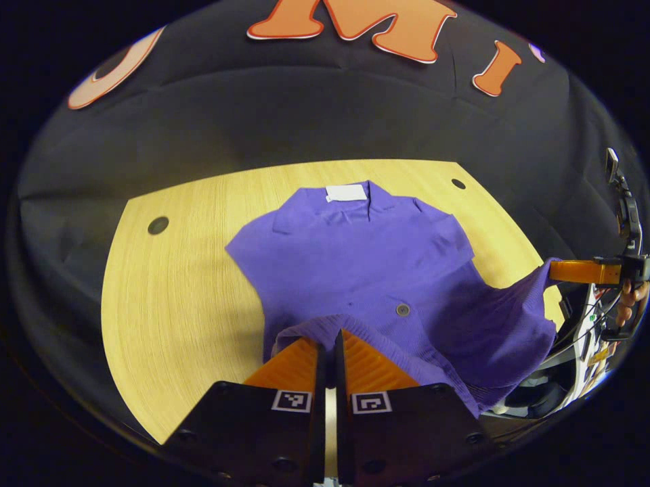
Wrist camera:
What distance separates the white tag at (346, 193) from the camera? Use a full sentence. The white tag at (346, 193) appears at a camera distance of 49.7 cm.
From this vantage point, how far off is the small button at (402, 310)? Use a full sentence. The z-distance from the camera to the small button at (402, 310) is 34.4 cm.
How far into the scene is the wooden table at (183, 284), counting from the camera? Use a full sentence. The distance from the camera to the wooden table at (183, 284) is 34.3 cm.
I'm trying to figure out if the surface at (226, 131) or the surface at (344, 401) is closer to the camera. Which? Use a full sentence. Comparing the surface at (226, 131) and the surface at (344, 401), the smaller distance from the camera belongs to the surface at (344, 401).
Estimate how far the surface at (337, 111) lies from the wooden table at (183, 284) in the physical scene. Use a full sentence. Measured in 3D, the distance from the wooden table at (183, 284) to the surface at (337, 111) is 51.2 cm.
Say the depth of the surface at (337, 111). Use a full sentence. Relative to the camera, the surface at (337, 111) sits at a depth of 39.2 cm.
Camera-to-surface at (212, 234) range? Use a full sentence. The surface at (212, 234) appears at a camera distance of 42.3 cm.
